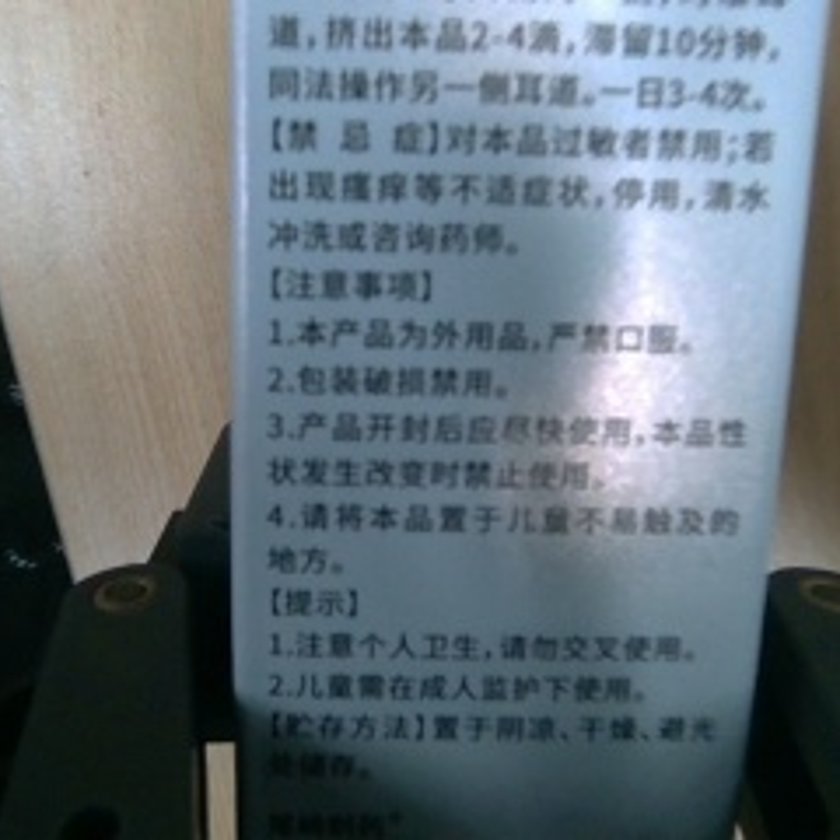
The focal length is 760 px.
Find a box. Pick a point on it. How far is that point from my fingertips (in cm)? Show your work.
Where the fingertips would meet: pixel (423, 463), depth ~ 11.2 cm
Box: pixel (498, 316), depth ~ 6.3 cm
Ahead = object depth - fingertip depth = 6.3 - 11.2 = -4.9 cm
Right of the fingertips ~ 0.2 cm
Down from the fingertips ~ -1.5 cm
Distance = sqrt(ahead**2 + right**2 + down**2) = sqrt((-4.9)**2 + 0.2**2 + (-1.5)**2) = 5.1 cm
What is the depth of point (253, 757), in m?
0.07
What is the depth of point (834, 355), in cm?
14.3
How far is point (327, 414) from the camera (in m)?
0.06
